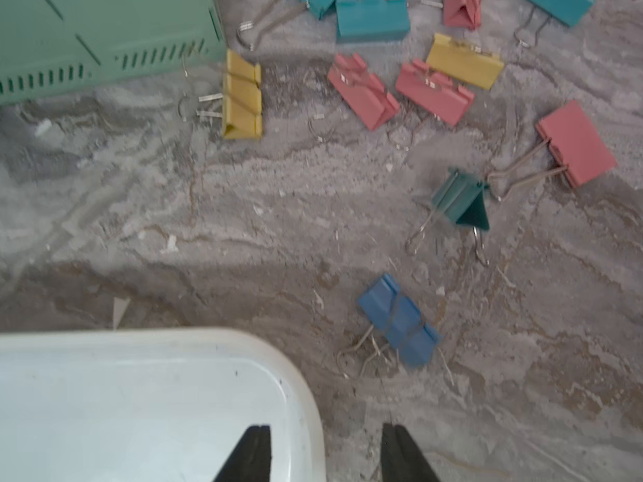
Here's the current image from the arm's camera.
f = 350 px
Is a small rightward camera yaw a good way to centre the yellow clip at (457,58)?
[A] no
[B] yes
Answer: [B] yes
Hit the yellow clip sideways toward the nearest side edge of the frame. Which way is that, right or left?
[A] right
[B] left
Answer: [A] right
